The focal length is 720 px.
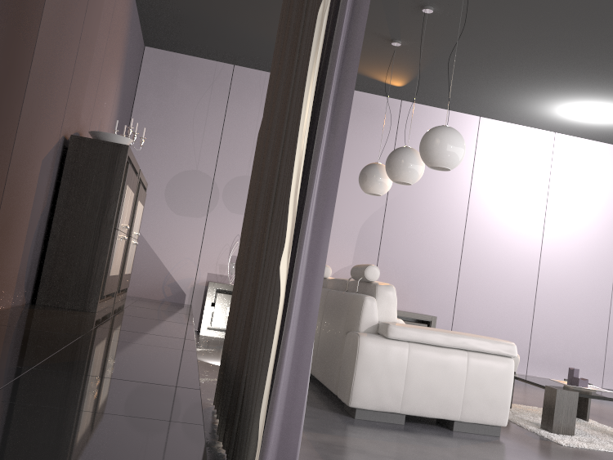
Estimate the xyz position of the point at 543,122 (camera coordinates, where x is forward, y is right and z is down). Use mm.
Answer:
(8443, 2822, -1271)

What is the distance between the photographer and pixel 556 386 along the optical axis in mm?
4770

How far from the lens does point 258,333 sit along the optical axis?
220 centimetres

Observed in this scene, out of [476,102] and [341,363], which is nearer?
[341,363]

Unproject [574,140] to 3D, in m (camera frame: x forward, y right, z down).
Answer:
(8.83, 3.34, -1.11)

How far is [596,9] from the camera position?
17.0ft

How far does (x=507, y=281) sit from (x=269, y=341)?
7079mm

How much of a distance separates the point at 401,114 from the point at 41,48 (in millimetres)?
5446

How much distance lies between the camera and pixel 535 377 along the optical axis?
5.20 meters

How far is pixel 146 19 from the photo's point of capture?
23.4 ft

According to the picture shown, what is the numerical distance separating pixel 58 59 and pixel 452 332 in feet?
8.80

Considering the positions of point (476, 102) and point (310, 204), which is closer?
point (310, 204)

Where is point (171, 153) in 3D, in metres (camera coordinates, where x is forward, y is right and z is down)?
(8.03, -1.49, -0.85)

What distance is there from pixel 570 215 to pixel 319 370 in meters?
5.16

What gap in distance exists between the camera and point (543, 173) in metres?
8.73

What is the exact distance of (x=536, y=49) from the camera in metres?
6.17

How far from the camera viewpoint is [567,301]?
28.5 feet

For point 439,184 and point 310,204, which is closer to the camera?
point 310,204

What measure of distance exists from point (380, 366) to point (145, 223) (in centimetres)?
460

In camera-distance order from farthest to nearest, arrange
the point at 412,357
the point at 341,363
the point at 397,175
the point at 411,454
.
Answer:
the point at 397,175
the point at 341,363
the point at 412,357
the point at 411,454

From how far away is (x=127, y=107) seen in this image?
7.52 meters

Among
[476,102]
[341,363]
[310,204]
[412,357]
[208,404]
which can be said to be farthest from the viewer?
[476,102]

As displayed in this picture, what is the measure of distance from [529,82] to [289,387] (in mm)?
5597
